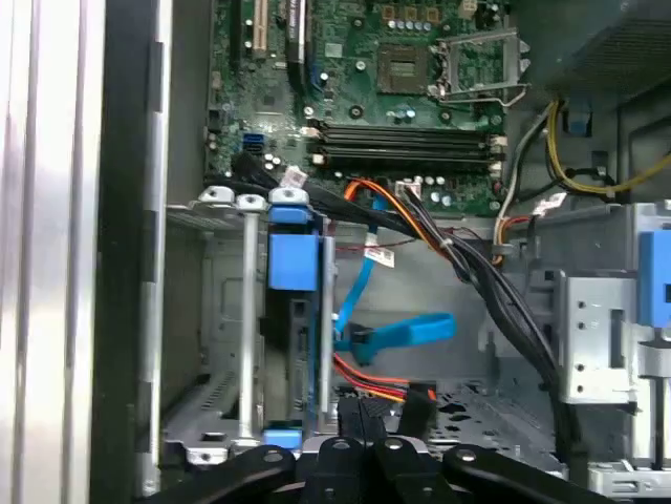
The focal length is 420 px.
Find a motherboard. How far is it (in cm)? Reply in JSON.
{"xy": [390, 91], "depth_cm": 34.3}
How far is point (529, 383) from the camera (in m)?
0.319
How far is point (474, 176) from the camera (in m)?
0.344
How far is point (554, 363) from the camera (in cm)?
22.4
